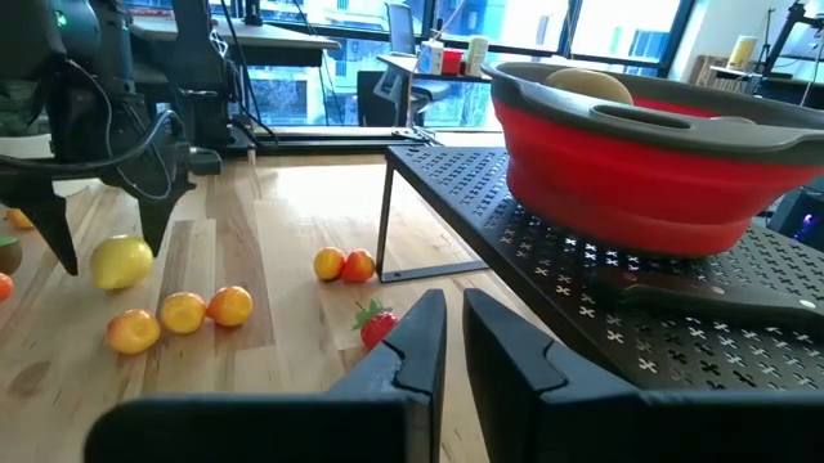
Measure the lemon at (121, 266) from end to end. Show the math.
True size: about 4.3 cm
Edges: (121, 236), (121, 287)
Size in the image = 287 - 236 = 51 px
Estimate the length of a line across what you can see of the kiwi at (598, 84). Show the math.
True size: about 4.9 cm
Edges: (552, 74), (628, 91)
Size in the image = sqrt((628 - 552)^2 + (91 - 74)^2) = 78 px
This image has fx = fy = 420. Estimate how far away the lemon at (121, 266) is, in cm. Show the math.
Distance = focal length * true size / size in the image = 420 * 4.3 / 51 = 35.4 cm
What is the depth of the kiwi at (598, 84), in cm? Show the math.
Distance = focal length * true size / size in the image = 420 * 4.9 / 78 = 26.4 cm
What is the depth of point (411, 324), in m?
0.082
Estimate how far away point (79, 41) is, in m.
0.281
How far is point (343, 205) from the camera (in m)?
0.568
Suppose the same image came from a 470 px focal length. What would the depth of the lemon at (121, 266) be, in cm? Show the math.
Distance = focal length * true size / size in the image = 470 * 4.3 / 51 = 39.6 cm
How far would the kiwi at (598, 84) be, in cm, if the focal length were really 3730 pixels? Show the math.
Distance = focal length * true size / size in the image = 3730 * 4.9 / 78 = 234.3 cm
